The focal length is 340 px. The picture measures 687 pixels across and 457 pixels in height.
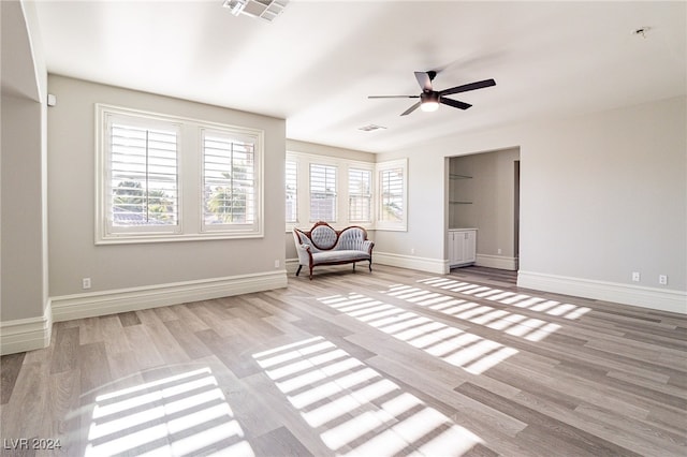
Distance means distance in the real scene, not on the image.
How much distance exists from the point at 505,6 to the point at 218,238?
168 inches

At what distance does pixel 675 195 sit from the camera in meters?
4.27

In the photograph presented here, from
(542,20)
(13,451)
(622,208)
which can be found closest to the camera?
(13,451)

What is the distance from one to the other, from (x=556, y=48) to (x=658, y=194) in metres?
2.83

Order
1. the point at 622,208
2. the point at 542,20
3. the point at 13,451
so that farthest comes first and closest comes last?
the point at 622,208
the point at 542,20
the point at 13,451

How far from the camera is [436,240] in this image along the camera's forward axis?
708 cm

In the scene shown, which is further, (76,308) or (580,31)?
(76,308)

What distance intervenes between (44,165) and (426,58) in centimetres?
391

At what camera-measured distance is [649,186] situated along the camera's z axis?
14.6 ft

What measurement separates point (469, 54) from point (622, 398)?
3014mm

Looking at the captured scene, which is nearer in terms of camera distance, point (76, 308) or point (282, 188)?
point (76, 308)

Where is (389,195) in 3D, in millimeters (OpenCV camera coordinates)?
(1115, -800, 8188)

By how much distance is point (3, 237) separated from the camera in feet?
9.68

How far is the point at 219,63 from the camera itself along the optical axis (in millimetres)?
3465

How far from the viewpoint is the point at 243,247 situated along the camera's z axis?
5.16 meters

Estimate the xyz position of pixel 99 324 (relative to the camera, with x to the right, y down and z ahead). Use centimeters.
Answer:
(-269, 106, 370)

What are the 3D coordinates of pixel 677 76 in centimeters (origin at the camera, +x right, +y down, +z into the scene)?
(361, -164, 362)

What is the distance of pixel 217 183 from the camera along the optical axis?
16.1 ft

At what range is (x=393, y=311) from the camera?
4.21 m

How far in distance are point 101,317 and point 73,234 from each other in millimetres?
1020

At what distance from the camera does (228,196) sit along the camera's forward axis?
16.5 ft

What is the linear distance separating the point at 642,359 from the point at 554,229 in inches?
112
